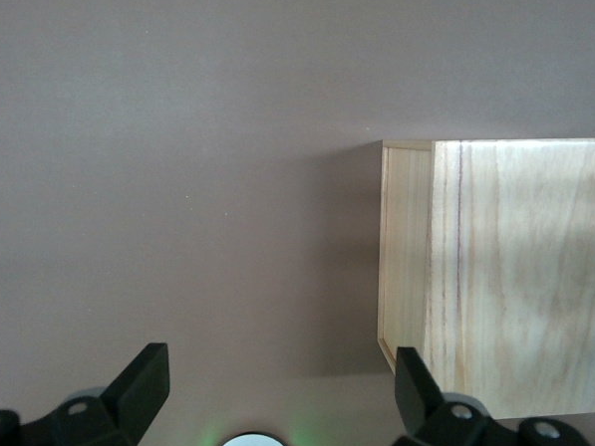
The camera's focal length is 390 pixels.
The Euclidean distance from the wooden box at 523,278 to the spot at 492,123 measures 11.4 inches.
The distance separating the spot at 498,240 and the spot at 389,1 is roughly 15.2 inches.
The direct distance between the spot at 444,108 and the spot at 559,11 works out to 8.9 inches.
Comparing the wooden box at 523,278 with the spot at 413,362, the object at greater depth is the wooden box at 523,278.
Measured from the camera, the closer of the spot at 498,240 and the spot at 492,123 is the spot at 498,240.
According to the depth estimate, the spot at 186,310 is 25.4 inches from the camera.
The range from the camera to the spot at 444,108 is 23.6 inches.
